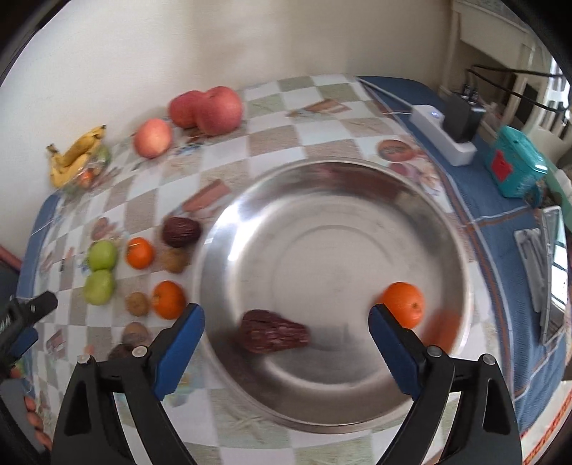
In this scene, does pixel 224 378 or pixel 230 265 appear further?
pixel 230 265

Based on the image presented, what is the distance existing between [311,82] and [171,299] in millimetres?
404

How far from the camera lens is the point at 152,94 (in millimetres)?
316

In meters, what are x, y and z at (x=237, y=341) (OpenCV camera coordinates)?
(-0.038, 0.076, 0.160)

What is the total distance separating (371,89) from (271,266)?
0.368 m

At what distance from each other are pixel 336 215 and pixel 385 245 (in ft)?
0.178

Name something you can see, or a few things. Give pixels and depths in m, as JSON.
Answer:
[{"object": "steel bowl", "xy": [336, 200], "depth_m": 0.208}, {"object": "dark wrinkled fruit", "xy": [273, 332], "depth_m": 0.144}]

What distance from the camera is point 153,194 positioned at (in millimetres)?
252

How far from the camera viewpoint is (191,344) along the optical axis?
89 mm

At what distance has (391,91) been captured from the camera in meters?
0.307

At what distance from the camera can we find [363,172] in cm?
19.1

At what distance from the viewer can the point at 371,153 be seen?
0.726 feet

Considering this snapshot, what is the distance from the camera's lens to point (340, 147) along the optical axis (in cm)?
23.1

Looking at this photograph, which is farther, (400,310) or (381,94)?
(381,94)

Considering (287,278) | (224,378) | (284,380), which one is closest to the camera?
(224,378)

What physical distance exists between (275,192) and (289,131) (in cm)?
11.3

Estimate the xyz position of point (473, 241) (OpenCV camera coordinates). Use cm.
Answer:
(19.5, -0.4, 16.5)

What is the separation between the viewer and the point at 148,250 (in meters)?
0.200
